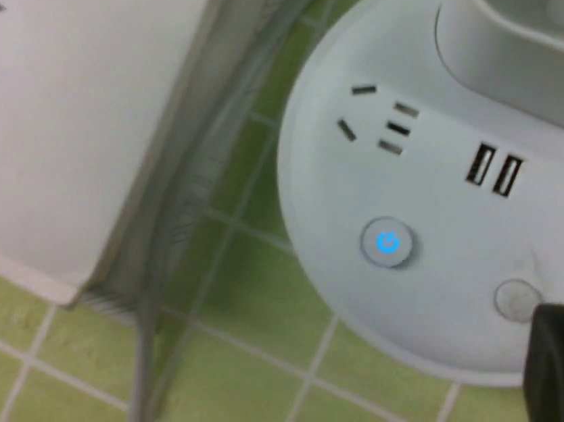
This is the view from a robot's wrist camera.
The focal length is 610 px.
What's the depth to the blue-lit power button?
[A] 38cm
[B] 26cm
[C] 18cm
=> [C]
Is the blue-lit power button small enough across to fit a 3cm opening?
[A] No
[B] Yes
=> [B]
